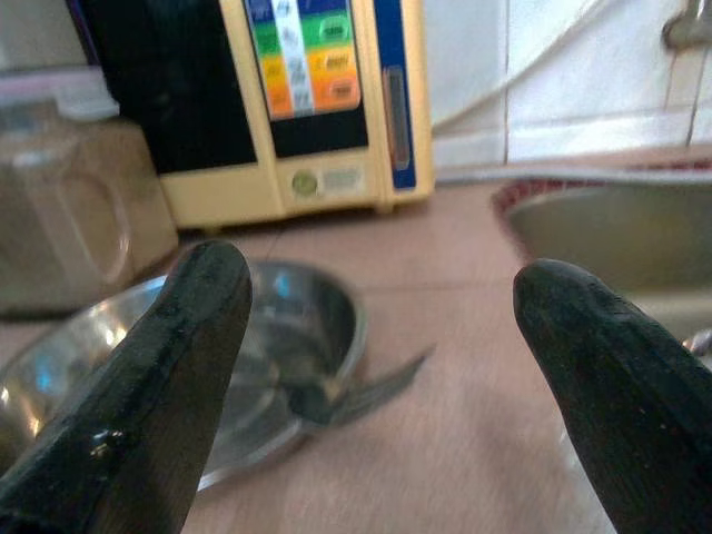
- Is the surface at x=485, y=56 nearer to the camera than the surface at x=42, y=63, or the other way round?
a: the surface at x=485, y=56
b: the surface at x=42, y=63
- b: the surface at x=42, y=63
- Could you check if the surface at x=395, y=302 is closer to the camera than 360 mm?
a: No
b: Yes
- b: Yes
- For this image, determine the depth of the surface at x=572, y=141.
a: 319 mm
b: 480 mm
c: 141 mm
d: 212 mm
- b: 480 mm
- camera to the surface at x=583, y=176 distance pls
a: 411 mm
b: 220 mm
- a: 411 mm
